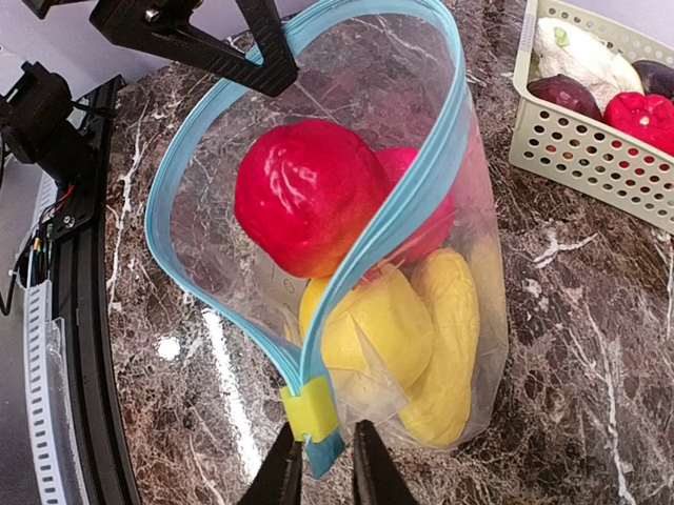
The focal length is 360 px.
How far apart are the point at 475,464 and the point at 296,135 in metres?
0.214

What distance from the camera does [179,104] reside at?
39.6 cm

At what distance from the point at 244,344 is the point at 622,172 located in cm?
31.5

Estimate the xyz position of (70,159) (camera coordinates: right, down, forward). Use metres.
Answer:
(-0.292, -0.107, 0.330)

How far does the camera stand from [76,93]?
47.5cm

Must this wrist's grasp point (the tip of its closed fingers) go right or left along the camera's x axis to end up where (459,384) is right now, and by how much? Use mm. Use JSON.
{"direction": "right", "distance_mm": 62}

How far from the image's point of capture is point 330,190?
133 millimetres

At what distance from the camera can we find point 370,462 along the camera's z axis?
0.070 meters

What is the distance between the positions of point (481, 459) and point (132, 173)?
1.369ft

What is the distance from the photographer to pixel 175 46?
11.8 centimetres

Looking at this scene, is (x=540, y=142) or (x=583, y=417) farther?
(x=540, y=142)

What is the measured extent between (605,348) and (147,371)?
1.131 feet

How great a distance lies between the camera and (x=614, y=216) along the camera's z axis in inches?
9.52

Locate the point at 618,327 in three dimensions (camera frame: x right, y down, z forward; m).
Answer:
(0.217, 0.055, 0.204)

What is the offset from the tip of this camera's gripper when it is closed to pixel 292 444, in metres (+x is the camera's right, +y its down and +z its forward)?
(-0.009, -0.006, -0.016)

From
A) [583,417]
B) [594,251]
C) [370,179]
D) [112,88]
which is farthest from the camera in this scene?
[112,88]

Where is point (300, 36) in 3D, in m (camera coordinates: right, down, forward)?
(-0.011, -0.090, 0.131)

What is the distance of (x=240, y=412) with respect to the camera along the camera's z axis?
0.743 ft

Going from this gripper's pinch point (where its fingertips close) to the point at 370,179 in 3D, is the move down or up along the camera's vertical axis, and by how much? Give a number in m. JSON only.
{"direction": "up", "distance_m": 0.081}

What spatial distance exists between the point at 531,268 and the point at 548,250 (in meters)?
0.023

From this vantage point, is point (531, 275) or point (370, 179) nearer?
point (370, 179)

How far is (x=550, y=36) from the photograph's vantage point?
0.787 ft

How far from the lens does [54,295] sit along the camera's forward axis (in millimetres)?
298

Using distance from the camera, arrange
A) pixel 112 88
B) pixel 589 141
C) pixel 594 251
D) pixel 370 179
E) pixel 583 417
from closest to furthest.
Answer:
pixel 370 179 < pixel 583 417 < pixel 589 141 < pixel 594 251 < pixel 112 88

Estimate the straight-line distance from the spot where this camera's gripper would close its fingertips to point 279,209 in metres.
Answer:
0.084

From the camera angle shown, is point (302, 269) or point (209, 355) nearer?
point (302, 269)

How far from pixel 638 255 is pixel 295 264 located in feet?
0.928
